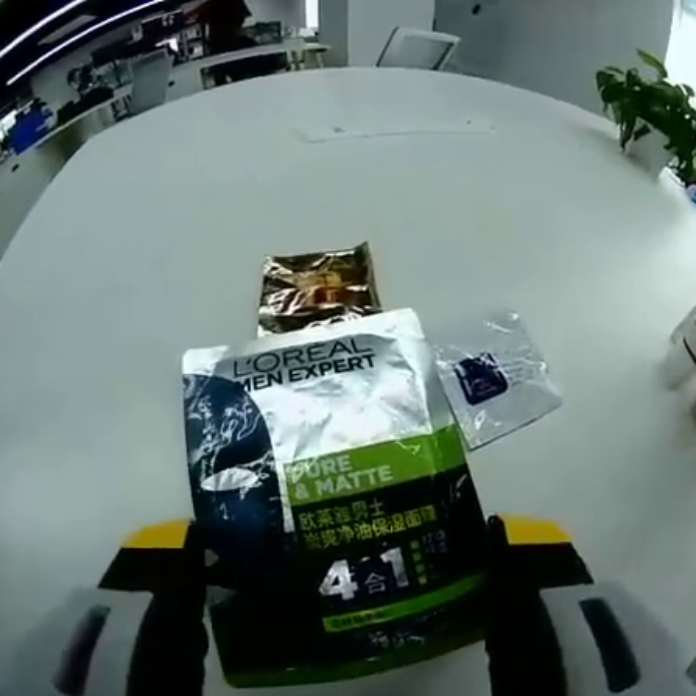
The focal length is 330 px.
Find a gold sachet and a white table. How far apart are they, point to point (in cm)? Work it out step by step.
Gold sachet: at (318, 287), depth ≈ 17.8 cm
White table: at (70, 358), depth ≈ 16.0 cm
Difference across the image ≈ 16.8 cm
Depth difference = 17.8 - 16.0 = 1.8 cm
Distance = √(difference across the image² + depth difference²) = √(16.8² + 1.8²) = 16.9 cm
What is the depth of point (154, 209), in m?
0.235
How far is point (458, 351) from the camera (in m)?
0.159
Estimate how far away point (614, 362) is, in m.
0.156
